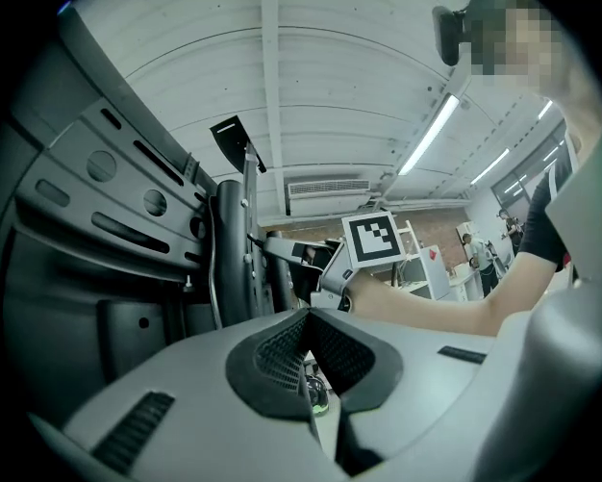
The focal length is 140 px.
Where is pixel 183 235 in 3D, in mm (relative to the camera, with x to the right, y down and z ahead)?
(-141, -7, 149)

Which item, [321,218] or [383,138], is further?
[321,218]

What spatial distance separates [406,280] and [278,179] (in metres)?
2.75

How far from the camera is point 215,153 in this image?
4.596 feet

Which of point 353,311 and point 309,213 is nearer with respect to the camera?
point 353,311

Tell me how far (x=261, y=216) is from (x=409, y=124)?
8.922 ft

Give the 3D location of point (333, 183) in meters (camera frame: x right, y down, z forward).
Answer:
(0.468, -0.846, 2.025)

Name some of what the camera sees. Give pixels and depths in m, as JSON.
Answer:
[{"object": "stand pole", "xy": [231, 246], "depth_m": 0.182}]

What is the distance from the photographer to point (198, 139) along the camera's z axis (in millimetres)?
1184

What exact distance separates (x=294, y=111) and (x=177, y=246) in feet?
5.50

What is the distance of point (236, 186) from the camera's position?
21.7cm

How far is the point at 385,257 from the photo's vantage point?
5.91 inches

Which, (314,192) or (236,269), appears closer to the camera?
(236,269)

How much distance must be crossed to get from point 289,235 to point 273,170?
1.20m

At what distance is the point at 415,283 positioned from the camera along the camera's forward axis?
181.1cm

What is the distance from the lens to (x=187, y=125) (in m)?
1.00

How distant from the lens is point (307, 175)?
2079 millimetres

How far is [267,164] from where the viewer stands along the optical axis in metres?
1.72
